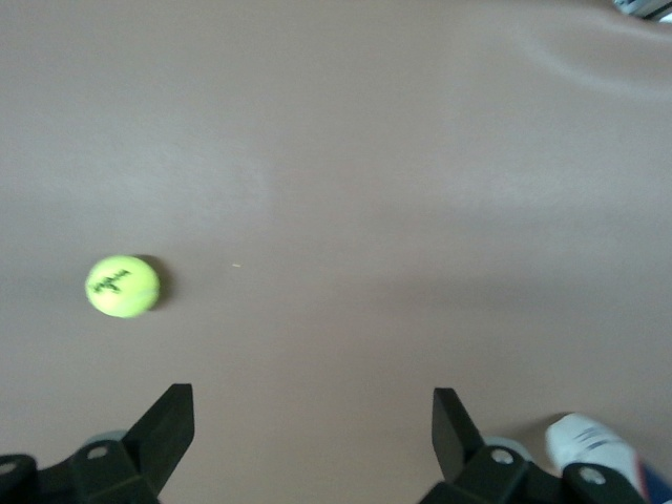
The range from the camera to point (166, 303) is 49 cm.
Point (631, 188) is at a depth of 49 cm.
Straight-line distance, point (259, 336) to point (166, 303): 12 cm.
